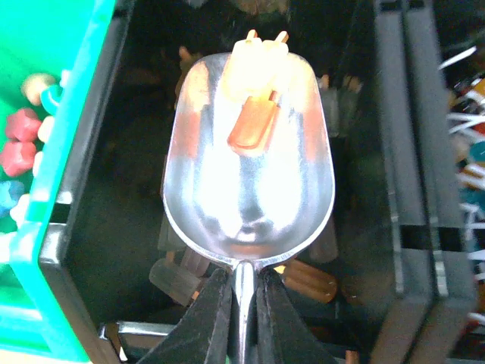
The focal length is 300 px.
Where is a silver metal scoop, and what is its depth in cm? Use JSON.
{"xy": [248, 212], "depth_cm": 11.6}
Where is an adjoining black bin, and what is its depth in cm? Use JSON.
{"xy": [100, 253], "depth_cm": 11.3}
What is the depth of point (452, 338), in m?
0.088
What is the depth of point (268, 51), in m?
0.142
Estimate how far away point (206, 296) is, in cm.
7.3
